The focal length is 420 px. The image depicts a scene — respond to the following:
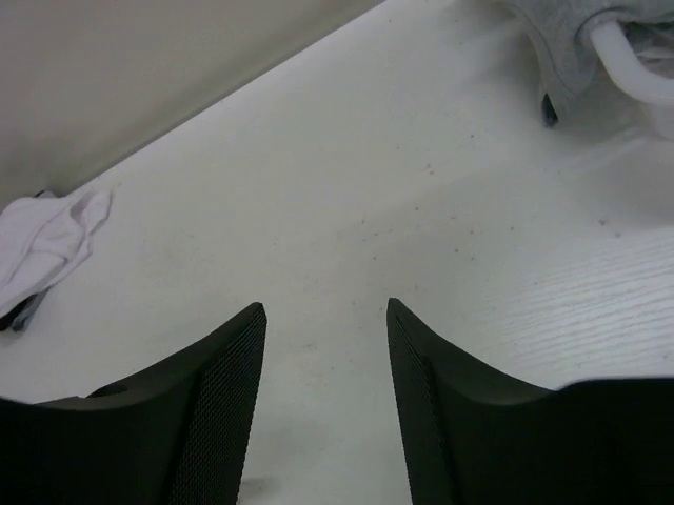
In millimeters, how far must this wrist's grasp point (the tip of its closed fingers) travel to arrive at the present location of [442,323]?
197

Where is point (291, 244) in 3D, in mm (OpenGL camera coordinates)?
(-49, 12, -425)

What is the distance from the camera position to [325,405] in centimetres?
34.7

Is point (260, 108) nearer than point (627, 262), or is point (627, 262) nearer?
point (627, 262)

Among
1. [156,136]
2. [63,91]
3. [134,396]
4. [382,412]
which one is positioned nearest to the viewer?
[134,396]

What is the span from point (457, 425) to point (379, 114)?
0.404 m

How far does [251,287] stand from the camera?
43.3cm

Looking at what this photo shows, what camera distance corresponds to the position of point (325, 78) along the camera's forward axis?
1.594 feet

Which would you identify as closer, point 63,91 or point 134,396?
point 134,396

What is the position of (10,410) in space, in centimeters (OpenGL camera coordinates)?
(-3.2, -1.5, -4.0)

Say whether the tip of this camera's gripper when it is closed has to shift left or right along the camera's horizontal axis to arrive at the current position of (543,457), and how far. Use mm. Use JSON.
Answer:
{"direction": "right", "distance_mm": 26}

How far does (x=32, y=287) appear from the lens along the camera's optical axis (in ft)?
2.036

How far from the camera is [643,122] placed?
0.299 metres

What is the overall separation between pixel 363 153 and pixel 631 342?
276mm

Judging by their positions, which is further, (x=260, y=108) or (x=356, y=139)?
(x=260, y=108)

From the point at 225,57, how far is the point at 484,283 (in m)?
0.463

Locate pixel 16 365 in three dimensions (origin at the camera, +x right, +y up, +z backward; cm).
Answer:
(-48.3, -16.4, -61.3)

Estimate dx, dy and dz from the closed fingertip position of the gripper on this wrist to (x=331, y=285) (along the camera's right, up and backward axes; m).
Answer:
(-0.002, -0.008, -0.236)

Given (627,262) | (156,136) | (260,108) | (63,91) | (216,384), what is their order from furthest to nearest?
(156,136) > (63,91) > (260,108) > (627,262) > (216,384)

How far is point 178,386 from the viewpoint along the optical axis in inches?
3.04

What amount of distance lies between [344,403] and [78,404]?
0.297 meters

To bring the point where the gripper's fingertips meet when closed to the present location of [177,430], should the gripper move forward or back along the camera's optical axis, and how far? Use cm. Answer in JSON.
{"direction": "back", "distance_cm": 7.9}

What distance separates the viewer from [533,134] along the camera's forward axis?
337mm

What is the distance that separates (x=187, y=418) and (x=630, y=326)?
0.938 ft

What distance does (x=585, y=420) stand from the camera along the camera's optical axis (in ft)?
0.111

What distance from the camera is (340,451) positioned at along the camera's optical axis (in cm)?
32.8

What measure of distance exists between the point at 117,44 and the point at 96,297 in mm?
335
